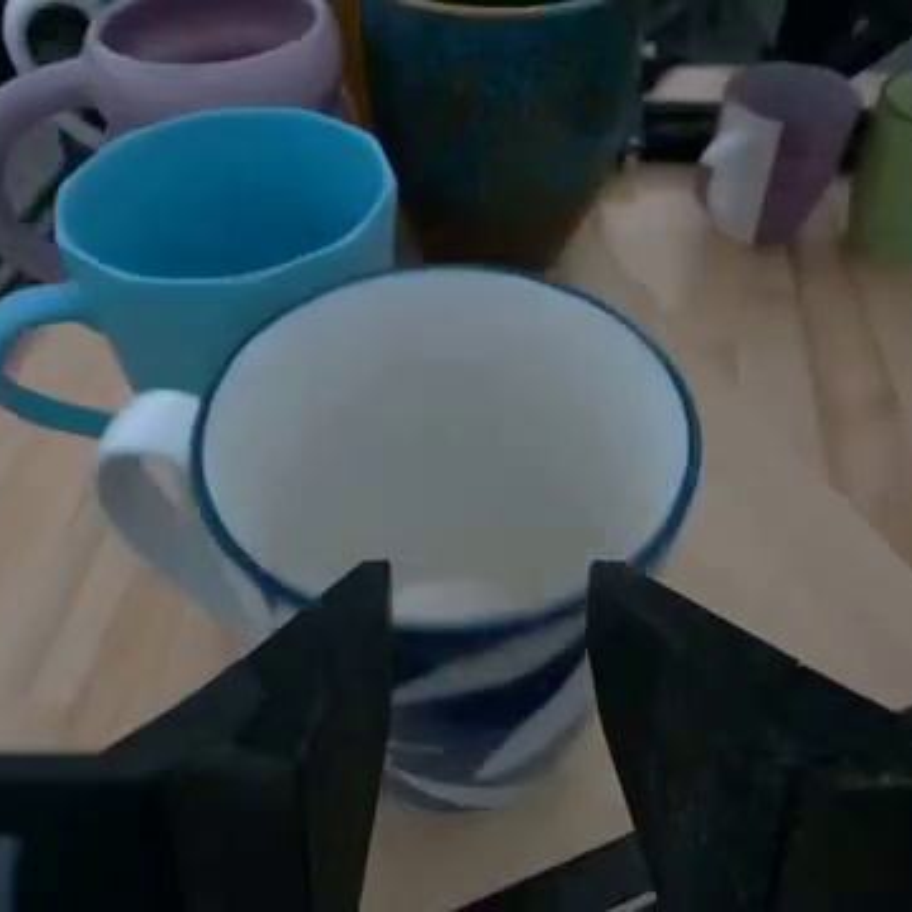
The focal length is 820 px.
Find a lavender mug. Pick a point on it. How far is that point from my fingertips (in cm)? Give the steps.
Where the fingertips would meet: pixel (504, 607), depth ~ 11.0 cm
Lavender mug: pixel (791, 105), depth ~ 53.8 cm
Forward = object depth - fingertip depth = 53.8 - 11.0 = 42.8 cm
Right of the fingertips ~ 23.0 cm
Down from the fingertips ~ -25.6 cm
Total distance = sqrt(forward**2 + right**2 + down**2) = sqrt(42.8**2 + 23.0**2 + (-25.6)**2) = 54.9 cm
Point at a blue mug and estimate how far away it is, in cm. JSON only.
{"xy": [229, 206], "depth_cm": 25.4}
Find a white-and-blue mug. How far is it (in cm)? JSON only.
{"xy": [442, 426], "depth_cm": 18.1}
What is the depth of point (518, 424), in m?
0.178
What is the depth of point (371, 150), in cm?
22.2
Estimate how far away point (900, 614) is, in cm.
38.7
